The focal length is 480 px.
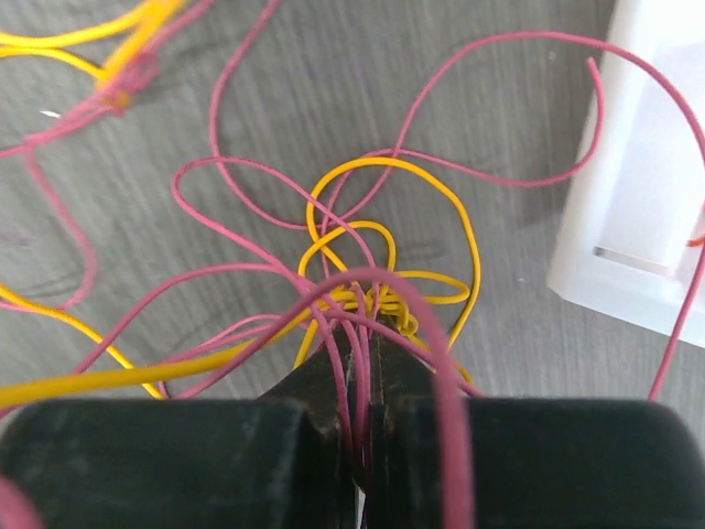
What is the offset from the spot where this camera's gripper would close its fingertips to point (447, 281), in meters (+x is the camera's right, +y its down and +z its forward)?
(0.026, -0.012, 0.001)

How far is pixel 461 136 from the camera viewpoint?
5.26 inches

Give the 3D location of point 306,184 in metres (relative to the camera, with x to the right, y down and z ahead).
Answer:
(-0.012, -0.022, 0.130)

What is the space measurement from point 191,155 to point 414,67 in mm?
61

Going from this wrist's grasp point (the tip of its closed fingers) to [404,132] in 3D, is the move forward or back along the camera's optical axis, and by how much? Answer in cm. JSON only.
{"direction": "back", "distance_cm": 2.0}

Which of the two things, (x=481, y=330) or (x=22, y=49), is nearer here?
(x=22, y=49)

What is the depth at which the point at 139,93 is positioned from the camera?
0.113 m

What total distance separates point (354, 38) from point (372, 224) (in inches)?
1.94

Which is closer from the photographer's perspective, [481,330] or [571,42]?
[571,42]

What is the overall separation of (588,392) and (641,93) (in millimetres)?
135

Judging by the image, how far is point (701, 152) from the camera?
0.326ft

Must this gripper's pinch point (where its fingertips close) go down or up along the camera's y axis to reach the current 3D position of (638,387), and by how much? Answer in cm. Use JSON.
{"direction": "down", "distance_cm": 3.6}

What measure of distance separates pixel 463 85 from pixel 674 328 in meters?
0.082

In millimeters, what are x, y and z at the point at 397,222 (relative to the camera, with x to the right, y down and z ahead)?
(13, -13, 141)

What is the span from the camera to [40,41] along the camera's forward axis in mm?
104

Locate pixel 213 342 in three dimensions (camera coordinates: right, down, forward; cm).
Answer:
(-4.1, 2.3, 14.4)

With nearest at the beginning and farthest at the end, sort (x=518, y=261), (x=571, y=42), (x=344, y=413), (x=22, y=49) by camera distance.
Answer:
(x=344, y=413) → (x=22, y=49) → (x=571, y=42) → (x=518, y=261)

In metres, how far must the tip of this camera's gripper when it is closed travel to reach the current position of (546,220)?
0.067

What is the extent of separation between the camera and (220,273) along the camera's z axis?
13.6cm

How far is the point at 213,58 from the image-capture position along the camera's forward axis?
0.113m

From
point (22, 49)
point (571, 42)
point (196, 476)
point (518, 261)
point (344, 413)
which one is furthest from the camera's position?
point (518, 261)

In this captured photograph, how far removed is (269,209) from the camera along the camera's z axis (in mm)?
131

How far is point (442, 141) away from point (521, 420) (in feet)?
0.364

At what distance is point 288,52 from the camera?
0.115 metres

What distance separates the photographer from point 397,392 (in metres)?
0.082

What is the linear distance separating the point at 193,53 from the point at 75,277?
0.066m

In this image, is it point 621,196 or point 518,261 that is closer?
point 621,196
